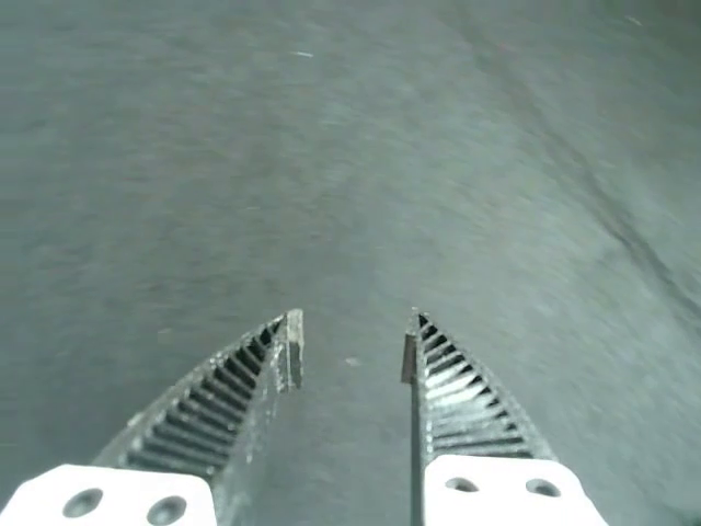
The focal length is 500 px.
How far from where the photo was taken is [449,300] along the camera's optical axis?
0.595ft

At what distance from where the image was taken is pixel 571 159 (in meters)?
0.211

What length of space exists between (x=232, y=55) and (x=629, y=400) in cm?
20.0

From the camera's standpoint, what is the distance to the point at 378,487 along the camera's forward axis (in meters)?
0.157

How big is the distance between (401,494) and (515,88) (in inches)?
6.75

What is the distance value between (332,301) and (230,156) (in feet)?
0.220

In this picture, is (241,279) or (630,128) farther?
(630,128)

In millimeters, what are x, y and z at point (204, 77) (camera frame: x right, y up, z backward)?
(-54, 71, -196)

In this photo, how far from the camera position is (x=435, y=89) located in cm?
21.2

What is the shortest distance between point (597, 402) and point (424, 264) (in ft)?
0.255

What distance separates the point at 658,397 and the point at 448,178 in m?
0.112

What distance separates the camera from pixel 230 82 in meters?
0.197

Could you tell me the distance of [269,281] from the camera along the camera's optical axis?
173 mm

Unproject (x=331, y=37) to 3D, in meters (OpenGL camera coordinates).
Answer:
(-0.004, 0.094, -0.213)

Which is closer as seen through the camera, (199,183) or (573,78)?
(199,183)

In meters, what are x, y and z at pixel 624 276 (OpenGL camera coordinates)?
(0.111, -0.008, -0.196)

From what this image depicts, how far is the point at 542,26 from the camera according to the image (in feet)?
0.768

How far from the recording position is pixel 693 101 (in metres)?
0.234

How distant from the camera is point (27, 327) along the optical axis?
15.7 centimetres

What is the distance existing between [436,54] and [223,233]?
0.405 ft
